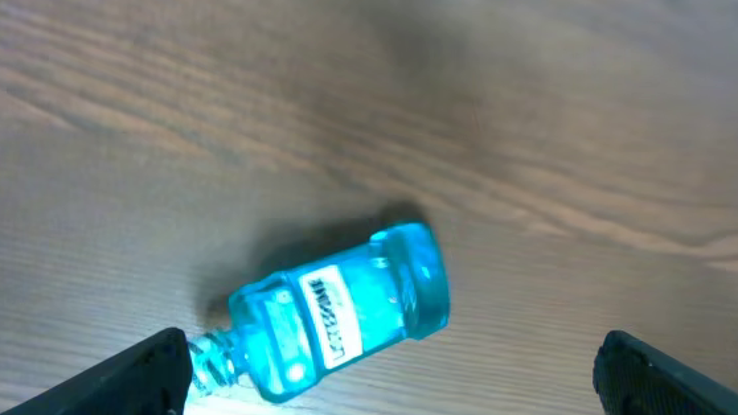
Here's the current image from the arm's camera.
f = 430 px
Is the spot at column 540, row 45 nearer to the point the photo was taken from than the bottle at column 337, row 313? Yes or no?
No
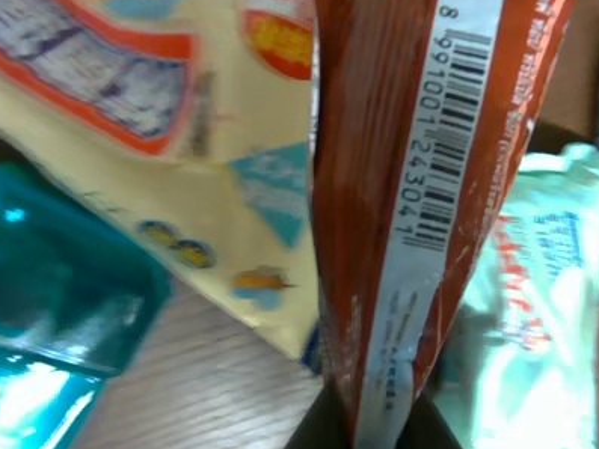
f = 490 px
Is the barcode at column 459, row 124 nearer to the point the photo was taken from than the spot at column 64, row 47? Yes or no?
Yes
